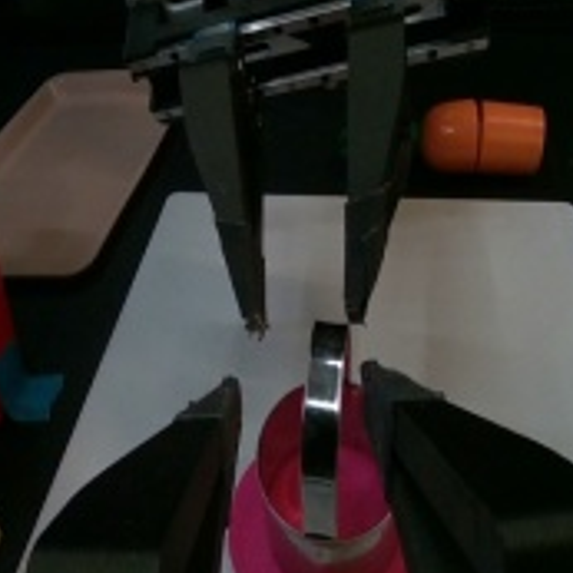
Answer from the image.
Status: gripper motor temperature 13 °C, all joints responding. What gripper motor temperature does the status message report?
The status message reports a gripper motor temperature of 13 °C.
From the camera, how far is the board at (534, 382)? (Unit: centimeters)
25.6 cm, roughly.
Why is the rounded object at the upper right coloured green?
The rounded object at the upper right is orange, not green.
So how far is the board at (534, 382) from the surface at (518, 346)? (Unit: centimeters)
It comes to 1.9 cm.
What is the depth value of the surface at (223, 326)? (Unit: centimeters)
Roughly 29.6 cm.
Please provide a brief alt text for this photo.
Gripper jaws near a shiny metal handle
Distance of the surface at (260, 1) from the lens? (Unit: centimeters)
About 18.5 cm.
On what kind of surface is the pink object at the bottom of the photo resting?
It is resting on a flat, whitish board or sheet set against a dark background.
